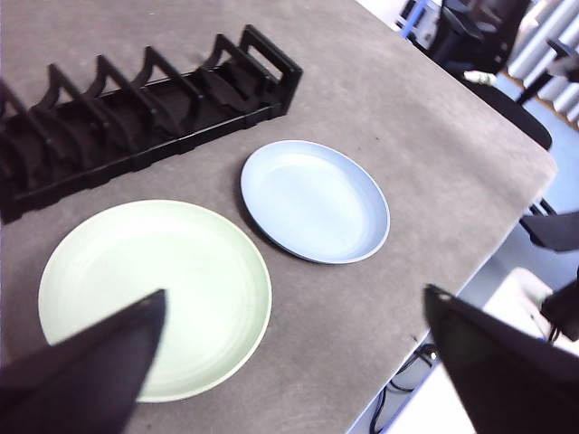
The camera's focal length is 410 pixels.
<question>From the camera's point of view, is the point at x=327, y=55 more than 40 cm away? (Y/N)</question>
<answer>Y</answer>
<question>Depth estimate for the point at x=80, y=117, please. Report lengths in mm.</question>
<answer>The camera is 473 mm from the point at x=80, y=117.</answer>
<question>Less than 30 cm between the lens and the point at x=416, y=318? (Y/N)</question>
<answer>N</answer>
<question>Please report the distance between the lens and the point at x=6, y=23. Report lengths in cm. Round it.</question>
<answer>That's 56 cm.</answer>
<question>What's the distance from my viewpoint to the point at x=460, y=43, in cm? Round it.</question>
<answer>Depth: 146 cm.</answer>
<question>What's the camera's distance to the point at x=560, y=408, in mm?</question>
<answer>Maybe 77 mm.</answer>
